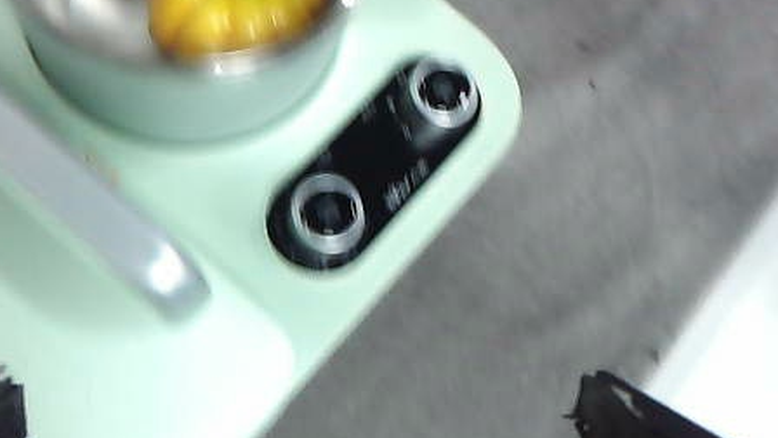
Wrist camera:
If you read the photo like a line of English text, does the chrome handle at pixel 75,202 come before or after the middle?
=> before
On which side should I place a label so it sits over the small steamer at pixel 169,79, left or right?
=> left
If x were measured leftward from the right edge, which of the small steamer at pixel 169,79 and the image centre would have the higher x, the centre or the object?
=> the object
